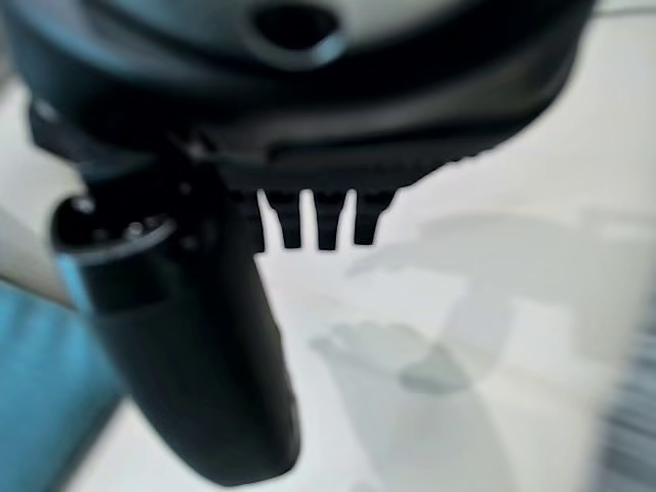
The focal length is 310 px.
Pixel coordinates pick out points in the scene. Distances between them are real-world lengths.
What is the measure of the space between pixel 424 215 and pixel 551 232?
97 mm

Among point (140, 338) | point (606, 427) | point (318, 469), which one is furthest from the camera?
point (318, 469)

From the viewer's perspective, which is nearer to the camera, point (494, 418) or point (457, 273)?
point (494, 418)

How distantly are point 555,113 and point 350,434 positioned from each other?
1.026 ft

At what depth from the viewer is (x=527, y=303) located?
211 mm

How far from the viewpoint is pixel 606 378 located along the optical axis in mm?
184

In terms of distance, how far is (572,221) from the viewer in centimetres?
21.9

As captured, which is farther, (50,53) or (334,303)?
(334,303)

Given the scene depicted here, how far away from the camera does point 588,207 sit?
21.8 centimetres

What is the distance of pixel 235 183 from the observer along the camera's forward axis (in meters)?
0.07

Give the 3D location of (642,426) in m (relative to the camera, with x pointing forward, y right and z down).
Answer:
(0.179, 0.187, 0.101)

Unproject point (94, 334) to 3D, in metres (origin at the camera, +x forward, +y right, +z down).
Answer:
(0.066, -0.050, 0.017)

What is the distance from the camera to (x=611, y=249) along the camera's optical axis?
0.672 feet

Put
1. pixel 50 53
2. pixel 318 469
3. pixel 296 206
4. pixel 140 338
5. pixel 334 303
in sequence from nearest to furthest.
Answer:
pixel 50 53, pixel 140 338, pixel 296 206, pixel 318 469, pixel 334 303

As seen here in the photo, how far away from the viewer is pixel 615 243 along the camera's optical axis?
20.5cm

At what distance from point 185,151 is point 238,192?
2.2 cm

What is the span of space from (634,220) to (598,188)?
32 mm

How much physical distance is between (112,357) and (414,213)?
266 millimetres

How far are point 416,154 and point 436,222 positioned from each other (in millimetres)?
229

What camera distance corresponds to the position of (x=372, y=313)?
269mm

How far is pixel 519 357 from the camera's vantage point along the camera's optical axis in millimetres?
201

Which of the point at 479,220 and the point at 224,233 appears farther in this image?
the point at 479,220

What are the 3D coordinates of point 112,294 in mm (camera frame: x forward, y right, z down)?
(61, -43, 8)
